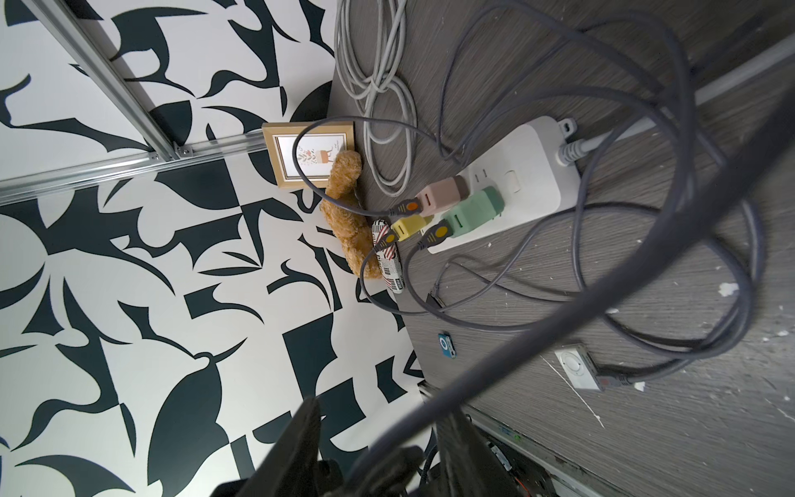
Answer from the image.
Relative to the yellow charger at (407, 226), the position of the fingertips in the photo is lower.
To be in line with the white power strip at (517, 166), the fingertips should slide 11 centimeters to the right.
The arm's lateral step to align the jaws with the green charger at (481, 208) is 9 centimeters to the right.
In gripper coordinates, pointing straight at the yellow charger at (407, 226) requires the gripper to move down.
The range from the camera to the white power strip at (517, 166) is 24 centimeters.
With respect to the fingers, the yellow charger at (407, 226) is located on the right.
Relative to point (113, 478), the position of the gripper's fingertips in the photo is higher.
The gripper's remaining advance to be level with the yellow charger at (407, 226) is 28 centimeters.
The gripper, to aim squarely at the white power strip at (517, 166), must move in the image up.
